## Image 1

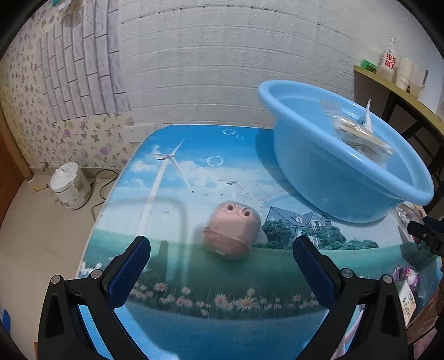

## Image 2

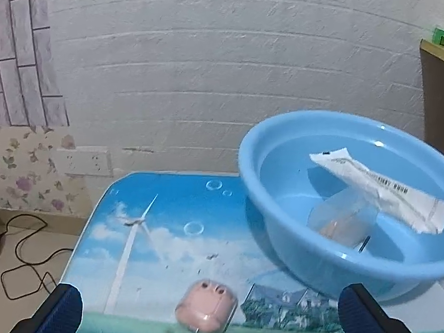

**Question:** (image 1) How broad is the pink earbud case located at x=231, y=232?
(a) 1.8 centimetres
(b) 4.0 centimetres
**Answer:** (b)

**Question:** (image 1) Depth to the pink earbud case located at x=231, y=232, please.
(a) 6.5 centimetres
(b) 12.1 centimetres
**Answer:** (b)

